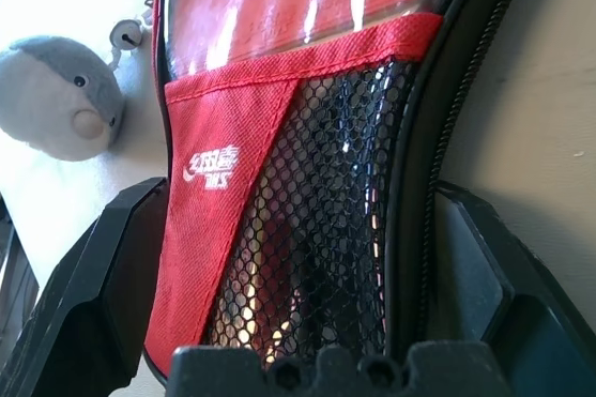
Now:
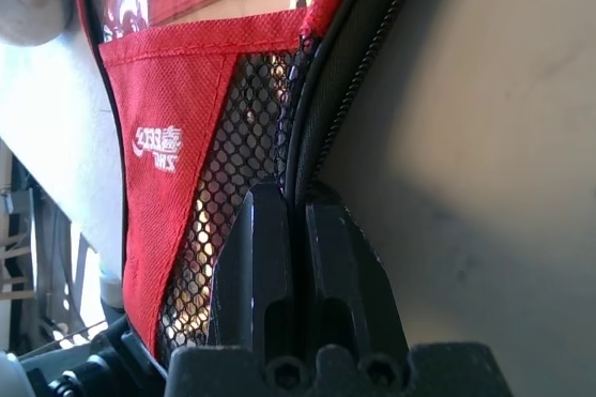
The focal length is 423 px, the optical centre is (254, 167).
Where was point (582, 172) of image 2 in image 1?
out of view
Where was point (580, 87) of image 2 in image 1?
out of view
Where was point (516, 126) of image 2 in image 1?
out of view
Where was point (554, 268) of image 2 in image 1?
out of view
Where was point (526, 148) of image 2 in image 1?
out of view
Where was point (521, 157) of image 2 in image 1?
out of view
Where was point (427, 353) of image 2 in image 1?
on the gripper
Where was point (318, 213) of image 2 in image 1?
on the gripper
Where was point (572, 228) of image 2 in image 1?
out of view
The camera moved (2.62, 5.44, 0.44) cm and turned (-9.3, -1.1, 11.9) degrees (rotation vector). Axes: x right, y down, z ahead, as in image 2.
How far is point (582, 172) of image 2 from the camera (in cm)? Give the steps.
Same point in image 1: out of view, so can't triangulate
Depth ~ 8.0 cm
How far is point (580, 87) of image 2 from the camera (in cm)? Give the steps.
Same point in image 1: out of view, so can't triangulate
Depth ~ 8.0 cm
